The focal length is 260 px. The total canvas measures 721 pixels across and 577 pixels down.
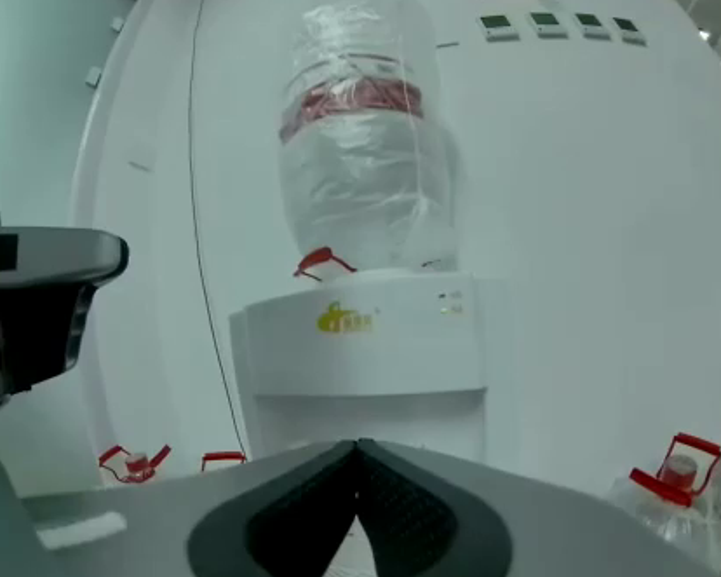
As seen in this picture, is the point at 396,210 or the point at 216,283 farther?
the point at 216,283

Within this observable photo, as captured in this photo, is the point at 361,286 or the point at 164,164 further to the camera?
the point at 164,164

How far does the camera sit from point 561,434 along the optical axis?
16.14 inches

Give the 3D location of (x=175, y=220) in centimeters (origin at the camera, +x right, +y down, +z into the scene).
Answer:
(-59.8, -22.9, 74.1)

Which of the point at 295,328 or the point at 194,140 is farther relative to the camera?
the point at 194,140

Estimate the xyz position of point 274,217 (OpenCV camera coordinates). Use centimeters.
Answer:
(-21.2, -17.9, 62.8)

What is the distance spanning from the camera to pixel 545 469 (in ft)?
1.35

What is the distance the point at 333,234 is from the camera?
333 mm

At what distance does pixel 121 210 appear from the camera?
680 mm

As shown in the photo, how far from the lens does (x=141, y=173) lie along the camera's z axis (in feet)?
2.46

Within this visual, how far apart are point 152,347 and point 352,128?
88.8cm

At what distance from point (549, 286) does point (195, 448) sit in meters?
1.09

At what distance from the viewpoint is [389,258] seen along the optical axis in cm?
32.0

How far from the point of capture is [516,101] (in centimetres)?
47.3

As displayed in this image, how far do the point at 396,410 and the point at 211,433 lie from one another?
72.9 cm

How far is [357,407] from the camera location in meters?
0.25

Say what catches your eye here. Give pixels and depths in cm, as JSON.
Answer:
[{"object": "dispenser", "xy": [359, 352], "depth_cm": 24.3}]

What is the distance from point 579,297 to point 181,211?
1.07 metres
